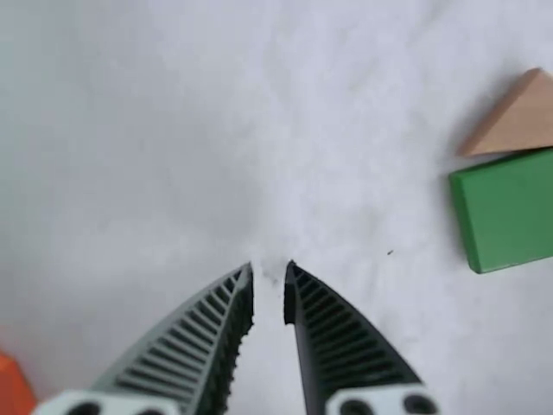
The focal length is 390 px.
In the actual world, the green square seen at (505,212) is how far from the tan triangle seen at (514,121)? In inches, please.

1 in

What's the z-distance of the tan triangle seen at (514,121) from the camera?
(A) 5 in (B) 2 in (C) 1 in

A

Please identify which of the green square seen at (505,212) and pixel (6,263) is nearest the camera.
(A) pixel (6,263) (B) the green square seen at (505,212)

B

Where along the depth axis is pixel (378,295), counting from the camera?
(A) 1 in (B) 3 in (C) 6 in

C

How much distance separates the camera from pixel (490,226)?
(A) 5 in (B) 10 in

A

